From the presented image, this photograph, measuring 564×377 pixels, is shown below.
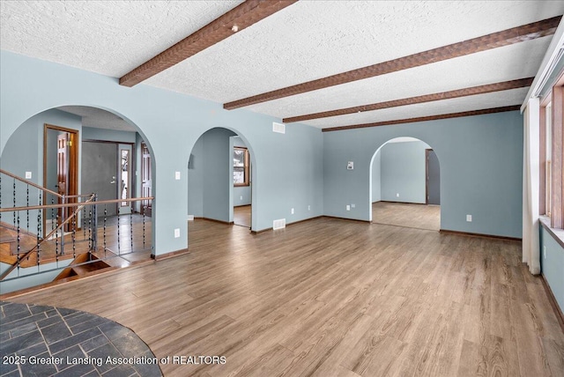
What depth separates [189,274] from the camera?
3354 mm

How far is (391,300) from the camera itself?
8.74ft

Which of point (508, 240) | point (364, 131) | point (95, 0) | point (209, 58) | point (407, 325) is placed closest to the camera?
point (95, 0)

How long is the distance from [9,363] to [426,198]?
36.2 ft

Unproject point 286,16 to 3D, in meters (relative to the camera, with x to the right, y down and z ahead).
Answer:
(0.04, -1.32, 2.05)

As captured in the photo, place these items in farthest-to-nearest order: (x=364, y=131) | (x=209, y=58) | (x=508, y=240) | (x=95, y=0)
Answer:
(x=364, y=131)
(x=508, y=240)
(x=209, y=58)
(x=95, y=0)

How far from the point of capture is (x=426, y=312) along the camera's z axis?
2447mm

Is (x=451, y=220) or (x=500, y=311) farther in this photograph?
(x=451, y=220)

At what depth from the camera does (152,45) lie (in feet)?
8.34

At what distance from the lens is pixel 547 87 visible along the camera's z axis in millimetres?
3062

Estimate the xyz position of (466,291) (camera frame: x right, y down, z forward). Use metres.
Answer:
(1.97, 1.10, 2.85)

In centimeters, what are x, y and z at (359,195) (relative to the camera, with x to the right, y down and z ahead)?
(197, 17, 682)

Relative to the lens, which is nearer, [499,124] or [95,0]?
[95,0]

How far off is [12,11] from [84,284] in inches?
102

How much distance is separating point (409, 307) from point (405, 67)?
95.6 inches

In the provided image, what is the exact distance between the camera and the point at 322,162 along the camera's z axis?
7.50m

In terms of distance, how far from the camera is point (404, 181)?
10.5 m

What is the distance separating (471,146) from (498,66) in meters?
2.67

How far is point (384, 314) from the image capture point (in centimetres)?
240

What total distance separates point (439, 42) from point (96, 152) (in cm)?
877

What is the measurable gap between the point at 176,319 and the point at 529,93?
497 cm

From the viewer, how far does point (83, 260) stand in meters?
4.31
